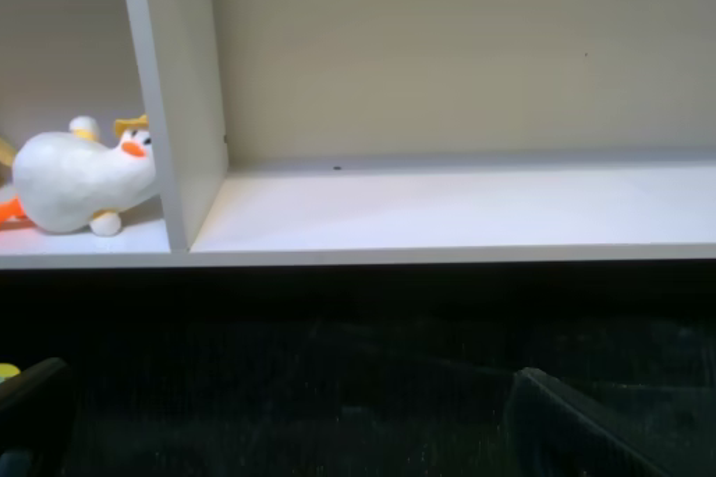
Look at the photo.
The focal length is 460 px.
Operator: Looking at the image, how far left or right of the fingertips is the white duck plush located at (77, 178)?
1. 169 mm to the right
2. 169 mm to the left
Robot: 2.
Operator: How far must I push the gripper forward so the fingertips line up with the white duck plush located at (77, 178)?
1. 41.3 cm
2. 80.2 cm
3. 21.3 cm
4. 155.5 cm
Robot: 3.
